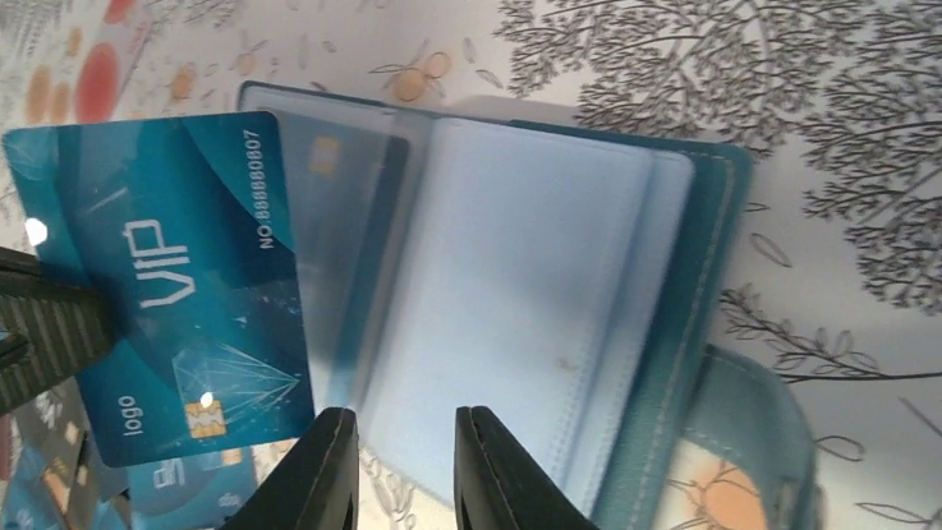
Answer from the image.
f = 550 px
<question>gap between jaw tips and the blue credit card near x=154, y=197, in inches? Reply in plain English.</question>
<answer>Close to 2.8 in.</answer>
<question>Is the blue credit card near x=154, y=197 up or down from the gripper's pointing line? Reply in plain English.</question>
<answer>Move the gripper up.</answer>
